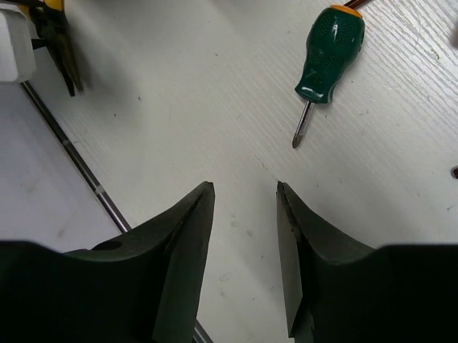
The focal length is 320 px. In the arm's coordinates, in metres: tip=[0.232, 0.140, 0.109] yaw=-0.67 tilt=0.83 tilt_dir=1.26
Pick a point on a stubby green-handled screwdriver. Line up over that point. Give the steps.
Stubby green-handled screwdriver: at (335, 38)
Going straight down, the gripper lands at: (297, 161)
Offset right in the image ≈ 0.031 m
Offset up in the image ≈ 0.082 m
Image right, in the arm's axes = (cos(yaw), sin(yaw)) = (cos(-0.67), sin(-0.67)) = (0.784, -0.621)
Image up, in the arm's axes = (-sin(yaw), cos(yaw)) = (0.621, 0.784)
Move = offset right × image right + offset up × image up = 0.031 × (0.784, -0.621) + 0.082 × (0.621, 0.784) = (0.075, 0.045) m
Target = tip + move = (0.232, 0.140) + (0.075, 0.045) = (0.307, 0.185) m
Distance to move = √(0.075² + 0.045²) = 0.087 m
Already lined up (within 0.02 m)? 0.087 ≥ 0.02, so no
